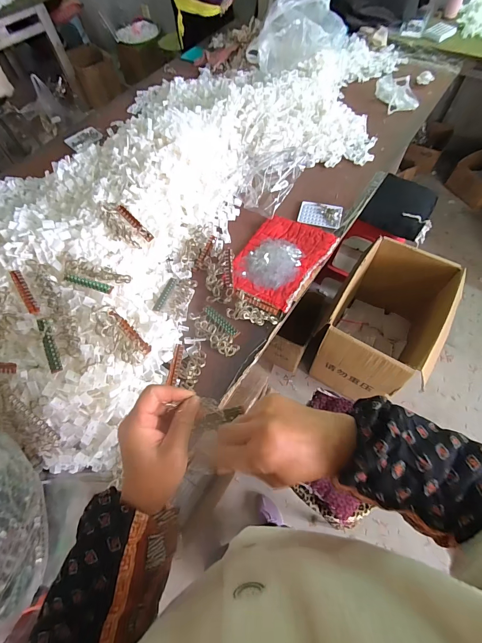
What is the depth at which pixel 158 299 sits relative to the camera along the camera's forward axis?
31.01 inches

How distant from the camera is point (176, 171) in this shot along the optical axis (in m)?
0.89

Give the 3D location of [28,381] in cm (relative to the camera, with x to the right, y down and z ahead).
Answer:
(-43.2, 12.3, 61.0)

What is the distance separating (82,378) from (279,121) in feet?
3.47

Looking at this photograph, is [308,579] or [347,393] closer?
[308,579]

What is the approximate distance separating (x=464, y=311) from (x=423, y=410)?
0.63 metres

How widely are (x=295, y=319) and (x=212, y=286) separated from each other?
2.037 ft

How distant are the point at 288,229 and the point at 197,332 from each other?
43.4cm

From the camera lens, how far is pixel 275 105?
43.51 inches

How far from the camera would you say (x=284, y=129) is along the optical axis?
1072mm

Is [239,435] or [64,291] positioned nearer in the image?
[239,435]

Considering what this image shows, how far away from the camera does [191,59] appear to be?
1.49 meters

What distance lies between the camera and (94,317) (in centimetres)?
65.8

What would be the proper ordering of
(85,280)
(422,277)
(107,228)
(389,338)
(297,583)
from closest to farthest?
1. (297,583)
2. (85,280)
3. (107,228)
4. (422,277)
5. (389,338)

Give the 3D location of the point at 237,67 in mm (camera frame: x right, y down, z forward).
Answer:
(-17, -1160, 1372)

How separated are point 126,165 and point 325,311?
0.89 metres

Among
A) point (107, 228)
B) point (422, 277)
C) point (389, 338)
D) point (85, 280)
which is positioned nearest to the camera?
point (85, 280)

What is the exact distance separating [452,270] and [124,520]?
4.204 ft

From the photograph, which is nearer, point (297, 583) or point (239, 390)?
point (297, 583)

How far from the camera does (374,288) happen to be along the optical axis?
1473 millimetres

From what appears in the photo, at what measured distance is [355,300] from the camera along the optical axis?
1553 millimetres

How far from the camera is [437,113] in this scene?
6.452ft

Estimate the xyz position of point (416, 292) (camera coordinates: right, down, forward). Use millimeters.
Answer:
(761, -126, 1302)
